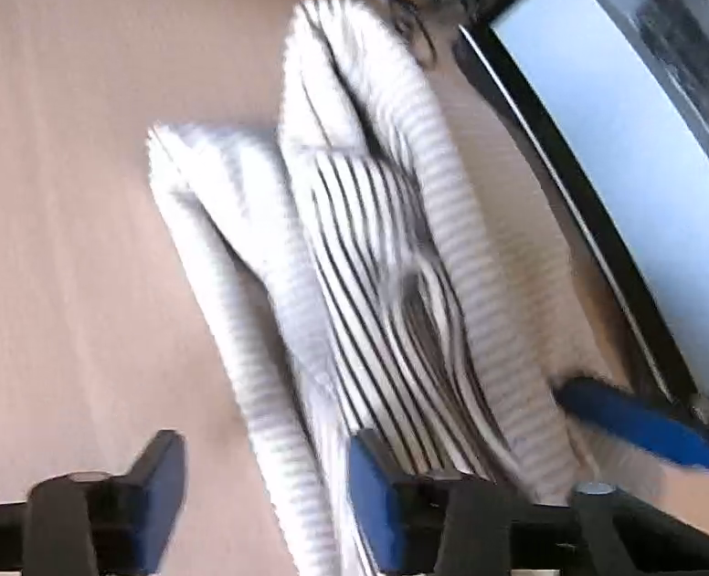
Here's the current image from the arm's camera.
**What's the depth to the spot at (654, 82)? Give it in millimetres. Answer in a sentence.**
The spot at (654, 82) is at a depth of 431 mm.

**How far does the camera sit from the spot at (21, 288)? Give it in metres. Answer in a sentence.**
The z-distance from the camera to the spot at (21, 288) is 0.162 m.

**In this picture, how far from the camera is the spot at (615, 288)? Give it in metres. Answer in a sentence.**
The distance from the camera to the spot at (615, 288) is 0.448 m.

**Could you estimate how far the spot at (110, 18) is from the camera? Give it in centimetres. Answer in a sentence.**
The z-distance from the camera to the spot at (110, 18) is 24.5 cm.

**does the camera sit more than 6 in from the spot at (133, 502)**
no

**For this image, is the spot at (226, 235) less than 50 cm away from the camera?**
yes

